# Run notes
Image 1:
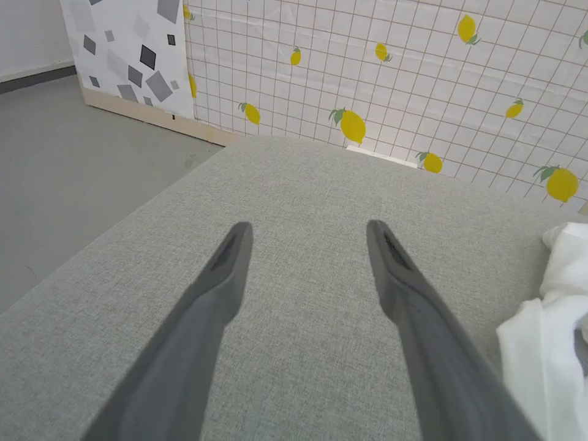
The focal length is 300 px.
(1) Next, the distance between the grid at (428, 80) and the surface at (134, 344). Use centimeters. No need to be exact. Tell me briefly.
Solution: ~86 centimeters
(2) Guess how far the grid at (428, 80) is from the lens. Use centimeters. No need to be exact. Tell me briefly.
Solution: Roughly 76 centimeters.
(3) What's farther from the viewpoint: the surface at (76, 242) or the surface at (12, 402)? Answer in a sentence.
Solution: The farther one is the surface at (76, 242).
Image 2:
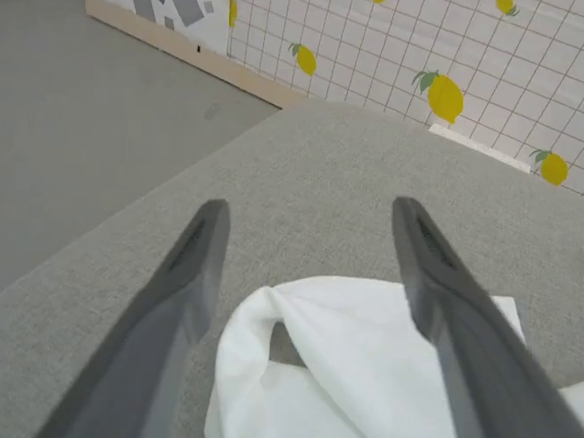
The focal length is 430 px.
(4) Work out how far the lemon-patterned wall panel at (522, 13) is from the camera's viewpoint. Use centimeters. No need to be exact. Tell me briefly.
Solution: Close to 75 centimeters.
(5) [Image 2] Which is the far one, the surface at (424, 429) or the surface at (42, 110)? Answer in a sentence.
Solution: The surface at (42, 110) is the more distant one.
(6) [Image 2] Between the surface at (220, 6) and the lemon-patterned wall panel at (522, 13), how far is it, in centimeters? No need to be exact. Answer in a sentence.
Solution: My estimate is 70 centimeters.
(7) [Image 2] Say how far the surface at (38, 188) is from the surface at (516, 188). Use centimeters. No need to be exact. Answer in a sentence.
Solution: They're about 81 centimeters apart.
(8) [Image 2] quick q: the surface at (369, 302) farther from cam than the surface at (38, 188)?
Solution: nope
